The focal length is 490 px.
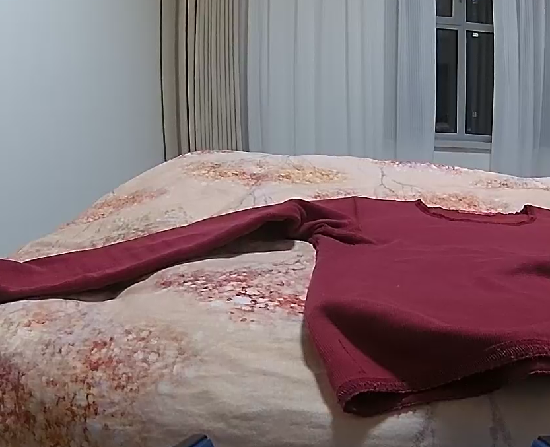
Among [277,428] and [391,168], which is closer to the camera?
[277,428]

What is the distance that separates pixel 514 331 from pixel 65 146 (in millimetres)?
2069

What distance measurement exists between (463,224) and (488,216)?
0.289 feet

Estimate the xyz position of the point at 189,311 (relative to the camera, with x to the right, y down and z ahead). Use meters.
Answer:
(-0.061, 0.059, 0.336)

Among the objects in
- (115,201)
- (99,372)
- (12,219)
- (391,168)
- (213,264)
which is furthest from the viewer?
(12,219)

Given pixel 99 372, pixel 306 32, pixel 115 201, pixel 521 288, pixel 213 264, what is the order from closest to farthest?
pixel 99 372
pixel 521 288
pixel 213 264
pixel 115 201
pixel 306 32

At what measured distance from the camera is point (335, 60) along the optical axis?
2.836 m

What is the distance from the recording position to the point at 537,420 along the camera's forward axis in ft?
0.734

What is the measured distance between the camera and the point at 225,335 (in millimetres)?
302

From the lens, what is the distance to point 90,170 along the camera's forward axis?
85.95 inches

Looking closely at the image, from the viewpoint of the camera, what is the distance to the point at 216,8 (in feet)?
9.326

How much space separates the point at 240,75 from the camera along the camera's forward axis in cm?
291.0

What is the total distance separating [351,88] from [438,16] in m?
1.207

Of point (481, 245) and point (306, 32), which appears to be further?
point (306, 32)

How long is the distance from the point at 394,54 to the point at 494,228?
8.071 ft

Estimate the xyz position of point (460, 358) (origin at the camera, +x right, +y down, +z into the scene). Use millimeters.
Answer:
(98, 71, 240)

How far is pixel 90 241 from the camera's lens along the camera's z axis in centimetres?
60.3

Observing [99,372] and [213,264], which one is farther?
[213,264]

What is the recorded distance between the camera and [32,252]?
1.935 ft

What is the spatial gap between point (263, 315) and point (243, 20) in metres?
2.849

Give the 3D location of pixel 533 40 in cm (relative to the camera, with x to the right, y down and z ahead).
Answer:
(148.6, -120.0, 256.4)

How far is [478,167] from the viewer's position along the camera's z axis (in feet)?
9.235

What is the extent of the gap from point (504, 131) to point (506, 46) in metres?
0.545
